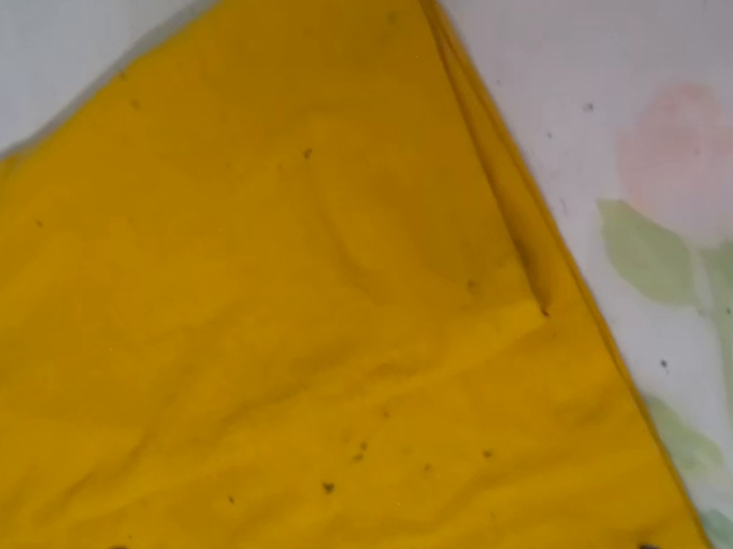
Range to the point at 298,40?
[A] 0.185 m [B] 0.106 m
[A]

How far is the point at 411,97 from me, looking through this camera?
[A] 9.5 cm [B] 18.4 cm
[B]

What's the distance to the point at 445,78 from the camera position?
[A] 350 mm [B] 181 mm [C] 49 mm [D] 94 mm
[B]

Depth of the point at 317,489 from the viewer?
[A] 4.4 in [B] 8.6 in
[B]

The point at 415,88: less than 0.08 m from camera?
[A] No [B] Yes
[A]

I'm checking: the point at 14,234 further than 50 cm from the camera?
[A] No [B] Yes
[A]

